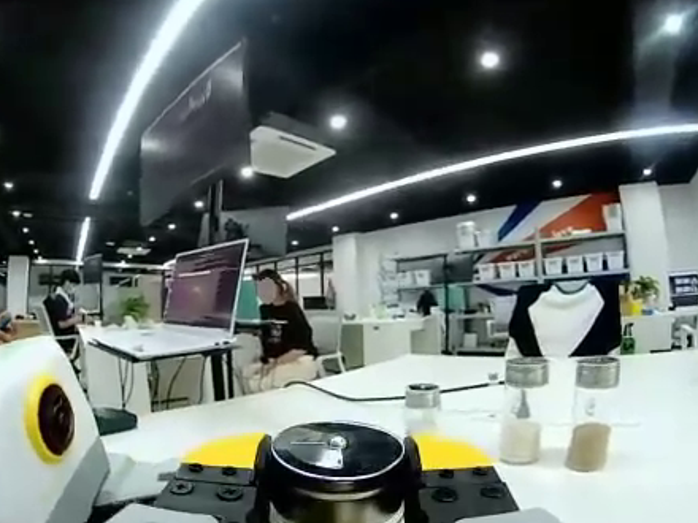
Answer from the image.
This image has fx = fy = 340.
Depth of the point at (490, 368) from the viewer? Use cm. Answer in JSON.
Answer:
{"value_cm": 88}
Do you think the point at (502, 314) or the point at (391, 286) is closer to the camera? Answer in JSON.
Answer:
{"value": "point at (502, 314)"}
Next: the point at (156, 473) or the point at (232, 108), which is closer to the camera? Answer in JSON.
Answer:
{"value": "point at (156, 473)"}
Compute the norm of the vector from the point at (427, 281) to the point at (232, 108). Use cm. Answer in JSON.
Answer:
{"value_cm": 524}
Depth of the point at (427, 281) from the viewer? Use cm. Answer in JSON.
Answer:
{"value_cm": 562}
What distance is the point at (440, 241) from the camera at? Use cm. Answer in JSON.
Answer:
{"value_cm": 577}
